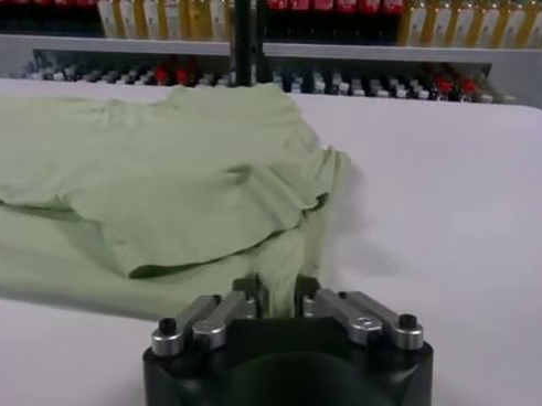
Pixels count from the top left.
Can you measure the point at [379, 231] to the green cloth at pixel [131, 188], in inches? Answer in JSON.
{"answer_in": 8.3}
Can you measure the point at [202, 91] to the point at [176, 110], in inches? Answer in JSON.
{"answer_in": 3.2}
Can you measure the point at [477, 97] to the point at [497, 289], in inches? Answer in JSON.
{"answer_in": 47.7}
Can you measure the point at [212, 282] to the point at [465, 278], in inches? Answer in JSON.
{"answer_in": 6.9}
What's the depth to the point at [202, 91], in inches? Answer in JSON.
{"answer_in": 21.1}
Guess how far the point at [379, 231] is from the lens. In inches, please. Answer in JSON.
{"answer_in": 11.3}
